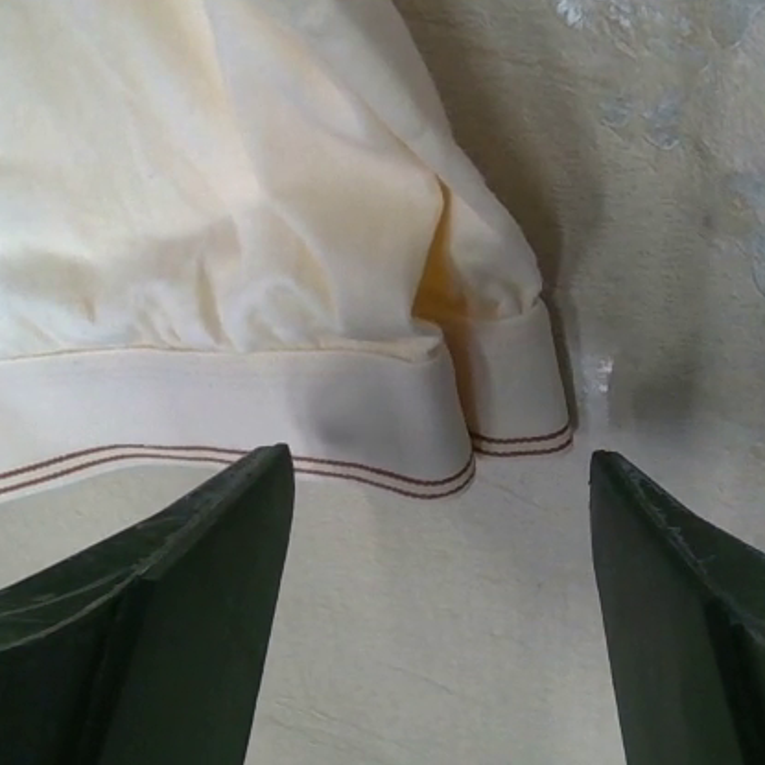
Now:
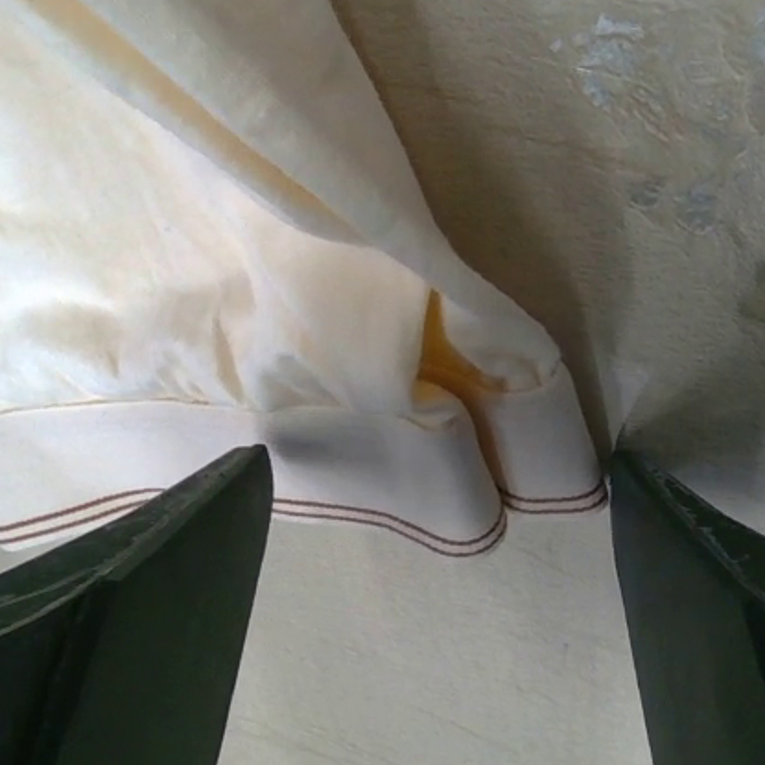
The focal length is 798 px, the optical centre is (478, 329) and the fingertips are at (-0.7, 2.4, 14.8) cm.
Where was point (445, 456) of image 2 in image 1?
[424, 395]
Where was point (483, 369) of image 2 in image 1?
[475, 294]
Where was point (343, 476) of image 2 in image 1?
[320, 424]
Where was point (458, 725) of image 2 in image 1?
[430, 681]
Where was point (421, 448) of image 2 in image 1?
[402, 389]
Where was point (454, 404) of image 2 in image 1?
[438, 339]
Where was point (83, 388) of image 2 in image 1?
[55, 335]
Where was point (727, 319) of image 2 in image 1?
[693, 233]
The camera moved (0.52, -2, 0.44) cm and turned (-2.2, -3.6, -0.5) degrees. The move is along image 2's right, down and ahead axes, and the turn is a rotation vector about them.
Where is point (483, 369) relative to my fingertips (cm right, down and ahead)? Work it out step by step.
In image 1: (475, 294)
Lens distortion: small
Corrected for the turn = (475, 294) rotated by (2.2, 3.6, 0.5) degrees = (526, 263)
Shift in y = 263 - 369 = -106 px
Pixels from centre = 263 - 329 = -66 px
Depth = (focal length * move down - pixels from centre * move ahead) / shift = (798 * (-2) - (-66) * 0.44) / (-106) = (-1596 - (-29.04)) / (-106) = -1566.96 / (-106) = 14.8 cm
Right of the camera = (x - centre x) * depth / focal length = (483 - 478) * 14.8 / 798 = 0.1 cm
Down from the camera = (y - centre y) * depth / focal length = (369 - 329) * 14.8 / 798 = 0.7 cm
Offset = (right, down, depth) - fingertips = (0.1, 0.7, 14.8) - (-0.7, 2.4, 14.8) = (0.8, -1.7, 0.0) cm
Between the fingers? maybe
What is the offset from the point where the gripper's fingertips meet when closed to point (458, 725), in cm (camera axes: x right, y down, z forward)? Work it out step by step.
In image 1: (430, 681)
Lens distortion: small
Corrected for the turn = (430, 681) rotated by (2.2, 3.6, 0.5) degrees = (478, 644)
Shift in y = 644 - 725 = -81 px
Pixels from centre = 644 - 329 = 315 px
Depth = (focal length * move down - pixels from centre * move ahead) / shift = (798 * (-2) - 315 * 0.44) / (-81) = (-1596 - 138.6) / (-81) = -1734.6 / (-81) = 21.4 cm
Right of the camera = (x - centre x) * depth / focal length = (458 - 478) * 21.4 / 798 = -0.5 cm
Down from the camera = (y - centre y) * depth / focal length = (725 - 329) * 21.4 / 798 = 10.6 cm
Offset = (right, down, depth) - fingertips = (-0.5, 10.6, 21.4) - (-0.7, 2.4, 14.8) = (0.2, 8.2, 6.6) cm
Between the fingers? no
